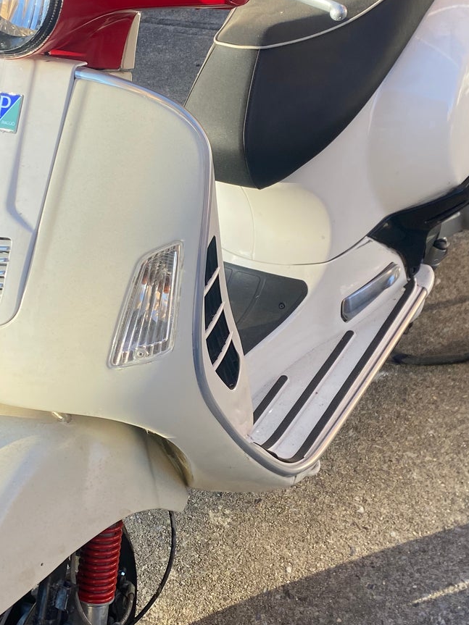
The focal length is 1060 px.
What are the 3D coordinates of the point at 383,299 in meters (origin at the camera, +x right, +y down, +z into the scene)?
(0.36, -0.03, 2.59)

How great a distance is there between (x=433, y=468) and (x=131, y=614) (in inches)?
34.6

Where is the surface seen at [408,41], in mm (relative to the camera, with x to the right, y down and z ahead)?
(409, -639, 2521)

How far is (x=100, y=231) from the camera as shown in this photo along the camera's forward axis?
1658mm

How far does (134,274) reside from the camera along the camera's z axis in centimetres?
167

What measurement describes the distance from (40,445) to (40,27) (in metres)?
0.64

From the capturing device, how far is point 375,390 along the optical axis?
111 inches

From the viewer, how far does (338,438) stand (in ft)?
8.85

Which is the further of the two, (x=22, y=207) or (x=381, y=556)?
(x=381, y=556)

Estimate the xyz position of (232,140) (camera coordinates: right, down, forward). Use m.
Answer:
(-0.01, -0.37, 2.31)

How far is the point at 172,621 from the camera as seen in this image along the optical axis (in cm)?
231

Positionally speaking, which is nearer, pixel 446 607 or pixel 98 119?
pixel 98 119

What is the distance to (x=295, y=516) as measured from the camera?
2.52 m

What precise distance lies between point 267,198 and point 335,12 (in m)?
0.96

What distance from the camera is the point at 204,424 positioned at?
5.97 ft

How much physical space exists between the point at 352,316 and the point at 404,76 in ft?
1.88

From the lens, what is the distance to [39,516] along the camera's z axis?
1635 mm

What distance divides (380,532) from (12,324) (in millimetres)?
1153

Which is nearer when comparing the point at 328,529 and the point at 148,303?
the point at 148,303

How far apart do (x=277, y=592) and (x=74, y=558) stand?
60cm

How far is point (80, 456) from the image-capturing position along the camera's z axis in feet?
5.59
